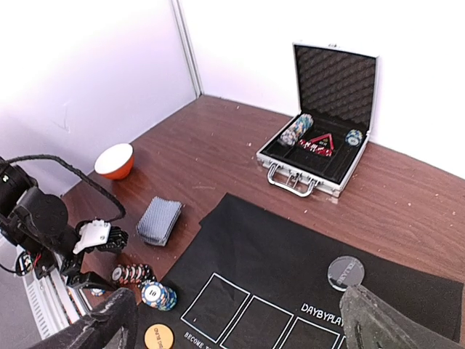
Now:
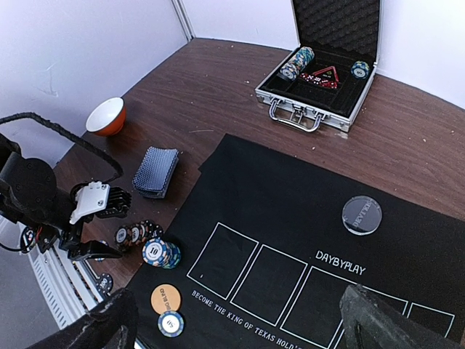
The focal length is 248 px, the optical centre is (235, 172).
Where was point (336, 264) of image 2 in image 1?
[320, 316]
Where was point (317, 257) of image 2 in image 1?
[303, 309]
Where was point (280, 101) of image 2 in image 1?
[278, 166]
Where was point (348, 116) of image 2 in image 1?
[339, 183]
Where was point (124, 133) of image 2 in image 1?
[130, 179]
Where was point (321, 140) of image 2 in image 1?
[313, 204]
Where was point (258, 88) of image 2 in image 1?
[259, 152]
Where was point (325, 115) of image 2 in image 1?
[318, 181]
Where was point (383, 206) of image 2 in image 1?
[366, 265]
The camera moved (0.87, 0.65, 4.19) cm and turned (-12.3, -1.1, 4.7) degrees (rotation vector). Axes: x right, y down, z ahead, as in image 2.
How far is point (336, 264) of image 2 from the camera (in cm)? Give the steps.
Match in image 1: (320, 316)
Lens distortion: too large to triangulate
Depth by eye ≈ 30.1 cm
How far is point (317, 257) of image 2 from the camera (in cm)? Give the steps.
Match in image 1: (303, 309)
Lens distortion: too large to triangulate
Depth by eye ≈ 31.3 cm
